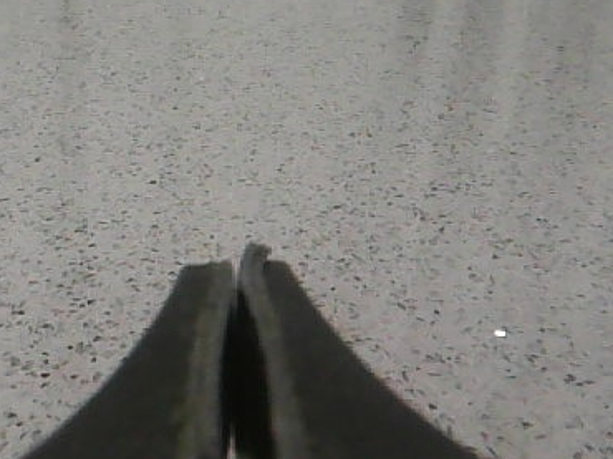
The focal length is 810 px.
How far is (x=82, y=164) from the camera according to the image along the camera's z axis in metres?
0.303

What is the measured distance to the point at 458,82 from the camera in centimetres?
39.2

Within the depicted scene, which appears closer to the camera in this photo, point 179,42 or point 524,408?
point 524,408

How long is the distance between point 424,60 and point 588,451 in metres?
0.249

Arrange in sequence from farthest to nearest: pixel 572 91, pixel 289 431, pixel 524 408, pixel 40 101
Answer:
pixel 572 91, pixel 40 101, pixel 524 408, pixel 289 431

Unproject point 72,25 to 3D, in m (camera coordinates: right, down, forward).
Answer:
(-0.130, -0.112, 0.432)

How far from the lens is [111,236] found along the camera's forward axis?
0.265 meters

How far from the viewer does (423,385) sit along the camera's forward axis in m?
0.219

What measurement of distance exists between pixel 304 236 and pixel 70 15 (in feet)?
0.833

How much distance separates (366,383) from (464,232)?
19.8cm

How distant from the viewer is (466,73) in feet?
1.314

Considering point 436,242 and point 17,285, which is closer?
point 17,285

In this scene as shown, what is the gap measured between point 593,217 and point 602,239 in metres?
0.014

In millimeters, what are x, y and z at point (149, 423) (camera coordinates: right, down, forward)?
(-14, 18, 77)

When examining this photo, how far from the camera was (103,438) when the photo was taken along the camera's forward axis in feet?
0.242

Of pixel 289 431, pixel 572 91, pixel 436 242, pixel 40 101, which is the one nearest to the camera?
pixel 289 431

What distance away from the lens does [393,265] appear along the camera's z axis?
0.262 m

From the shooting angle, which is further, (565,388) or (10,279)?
(10,279)

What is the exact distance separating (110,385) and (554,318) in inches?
7.26

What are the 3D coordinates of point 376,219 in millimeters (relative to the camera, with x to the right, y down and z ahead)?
(24, -4, 283)

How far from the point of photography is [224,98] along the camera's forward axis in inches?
14.25

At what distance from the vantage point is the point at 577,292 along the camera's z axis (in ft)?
0.841

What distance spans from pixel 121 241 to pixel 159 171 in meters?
0.047
